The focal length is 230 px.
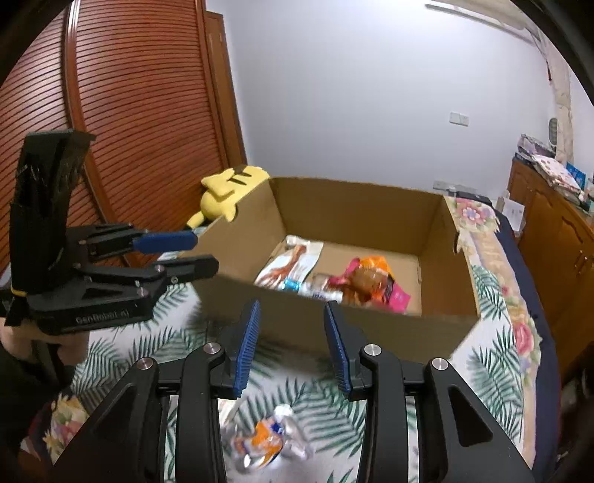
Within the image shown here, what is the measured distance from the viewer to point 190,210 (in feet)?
3.209

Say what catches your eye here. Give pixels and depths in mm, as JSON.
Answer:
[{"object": "crumpled silver-and-orange snack wrapper", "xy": [269, 442], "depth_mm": 162}, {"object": "brown cardboard box", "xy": [371, 327], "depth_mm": 173}]

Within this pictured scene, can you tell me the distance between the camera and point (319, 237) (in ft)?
1.412

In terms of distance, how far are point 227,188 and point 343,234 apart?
28.10 inches

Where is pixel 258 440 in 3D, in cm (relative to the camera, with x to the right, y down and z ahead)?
(-3.2, 18.9, 16.2)

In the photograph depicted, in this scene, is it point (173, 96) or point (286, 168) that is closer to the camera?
point (173, 96)

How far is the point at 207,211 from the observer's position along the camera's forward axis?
0.963 metres

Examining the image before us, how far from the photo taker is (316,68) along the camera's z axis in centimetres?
143.8

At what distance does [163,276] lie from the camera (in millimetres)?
128

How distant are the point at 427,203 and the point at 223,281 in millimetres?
311

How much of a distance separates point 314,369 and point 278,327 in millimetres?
71

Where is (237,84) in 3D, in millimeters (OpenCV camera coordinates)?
(-504, -1536, 1731)

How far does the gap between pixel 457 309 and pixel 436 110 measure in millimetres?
1858

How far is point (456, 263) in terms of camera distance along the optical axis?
201 mm

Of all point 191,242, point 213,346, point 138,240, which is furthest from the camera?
point 191,242

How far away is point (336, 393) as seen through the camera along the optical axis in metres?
0.211

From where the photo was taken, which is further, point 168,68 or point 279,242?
point 168,68

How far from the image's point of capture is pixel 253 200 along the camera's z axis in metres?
0.362
